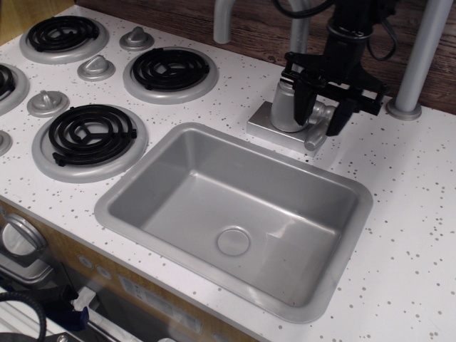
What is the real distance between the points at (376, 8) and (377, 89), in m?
0.073
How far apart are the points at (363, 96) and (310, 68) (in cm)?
5.7
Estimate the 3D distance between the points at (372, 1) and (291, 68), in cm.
10.2
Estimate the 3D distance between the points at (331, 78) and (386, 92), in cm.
5.0
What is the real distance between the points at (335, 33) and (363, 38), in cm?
2.3
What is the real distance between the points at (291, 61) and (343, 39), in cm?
6.7
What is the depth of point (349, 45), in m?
0.373
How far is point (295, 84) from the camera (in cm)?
43.1
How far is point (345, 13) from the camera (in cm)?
35.9
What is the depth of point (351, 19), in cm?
35.8
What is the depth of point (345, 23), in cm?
36.3
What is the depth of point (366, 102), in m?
0.405
